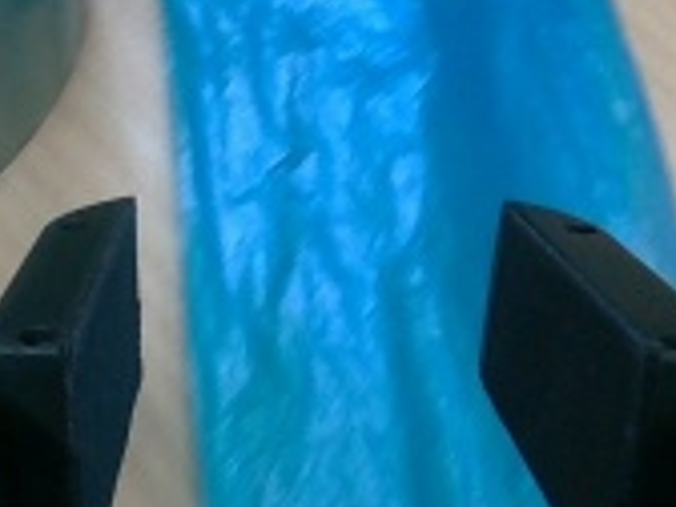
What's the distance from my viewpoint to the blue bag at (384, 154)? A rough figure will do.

206 mm.

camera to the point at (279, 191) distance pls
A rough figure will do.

198 mm.

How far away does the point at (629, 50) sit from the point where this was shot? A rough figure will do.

229 mm.

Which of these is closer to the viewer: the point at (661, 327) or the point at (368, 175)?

The point at (661, 327).

